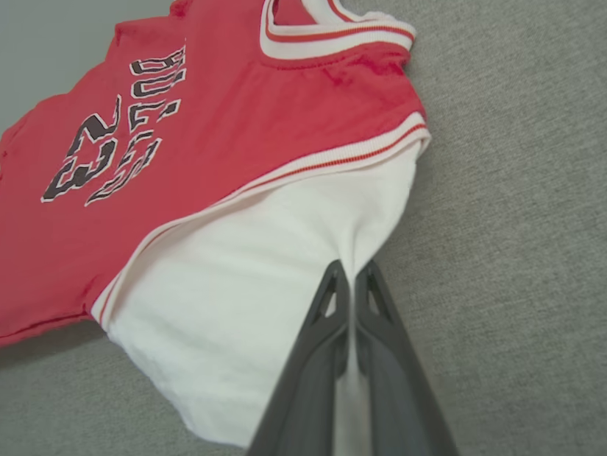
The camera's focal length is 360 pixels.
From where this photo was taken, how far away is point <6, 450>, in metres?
0.228 m, roughly.
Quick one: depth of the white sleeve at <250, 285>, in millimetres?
The camera is 140 mm from the white sleeve at <250, 285>.
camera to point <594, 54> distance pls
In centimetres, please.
The depth is 12.8 cm.
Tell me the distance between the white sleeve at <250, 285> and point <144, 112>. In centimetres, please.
19.1 cm
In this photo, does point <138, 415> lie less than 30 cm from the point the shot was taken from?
Yes
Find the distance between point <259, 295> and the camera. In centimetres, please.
13.7 cm.
